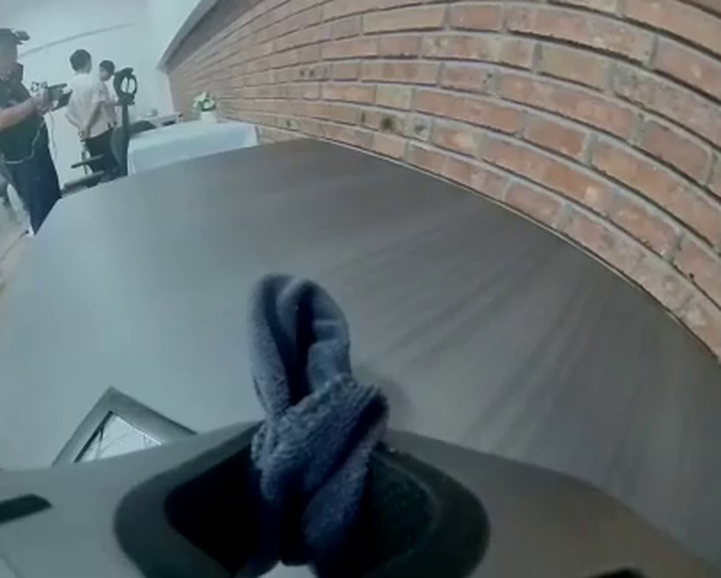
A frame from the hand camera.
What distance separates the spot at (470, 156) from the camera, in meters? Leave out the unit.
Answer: 0.499
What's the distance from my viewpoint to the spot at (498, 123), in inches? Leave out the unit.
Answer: 16.9
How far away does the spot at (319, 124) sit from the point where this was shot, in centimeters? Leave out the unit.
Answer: 78.7
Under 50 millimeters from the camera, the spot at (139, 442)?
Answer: No
